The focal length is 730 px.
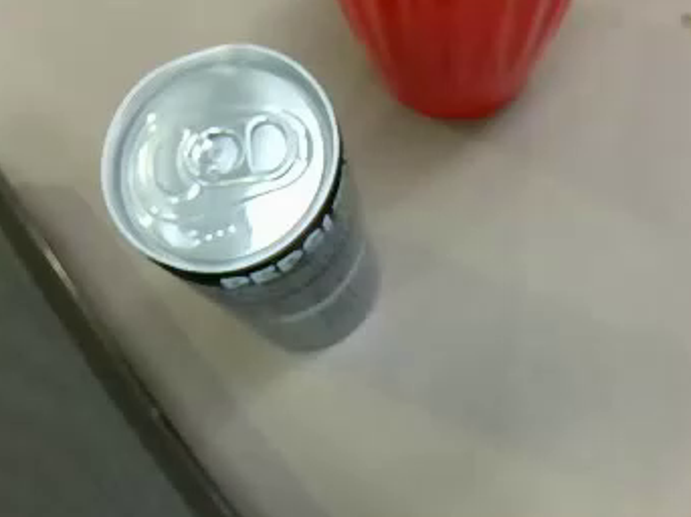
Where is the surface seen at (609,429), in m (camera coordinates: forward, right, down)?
(0.230, 0.089, 0.056)

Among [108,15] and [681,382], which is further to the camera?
[108,15]

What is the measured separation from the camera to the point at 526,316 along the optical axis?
0.800ft

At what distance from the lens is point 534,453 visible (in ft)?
0.757

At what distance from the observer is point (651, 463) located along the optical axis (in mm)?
226

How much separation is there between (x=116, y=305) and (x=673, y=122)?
0.722 ft

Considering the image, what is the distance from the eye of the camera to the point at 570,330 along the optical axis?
0.241 meters

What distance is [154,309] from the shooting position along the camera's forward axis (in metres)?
0.257

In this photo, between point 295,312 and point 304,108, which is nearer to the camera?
point 304,108

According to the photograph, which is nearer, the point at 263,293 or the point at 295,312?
the point at 263,293

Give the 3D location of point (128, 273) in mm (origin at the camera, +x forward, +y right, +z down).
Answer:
(262, -80, 5)

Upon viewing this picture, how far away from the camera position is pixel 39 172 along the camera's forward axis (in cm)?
27.8

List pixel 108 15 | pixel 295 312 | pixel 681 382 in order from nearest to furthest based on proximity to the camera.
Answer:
pixel 295 312, pixel 681 382, pixel 108 15

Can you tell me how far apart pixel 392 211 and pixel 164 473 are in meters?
0.121

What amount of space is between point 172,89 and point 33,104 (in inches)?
6.64

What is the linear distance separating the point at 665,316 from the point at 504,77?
99mm

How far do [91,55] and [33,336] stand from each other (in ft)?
0.399

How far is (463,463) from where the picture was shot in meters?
0.232

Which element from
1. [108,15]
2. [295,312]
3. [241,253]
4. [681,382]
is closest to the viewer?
[241,253]

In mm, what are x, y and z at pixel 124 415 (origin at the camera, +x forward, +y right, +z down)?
(246, -78, 55)

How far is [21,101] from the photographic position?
0.289 meters

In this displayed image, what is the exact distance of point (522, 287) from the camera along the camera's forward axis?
0.246 m

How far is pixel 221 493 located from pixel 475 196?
13.3cm
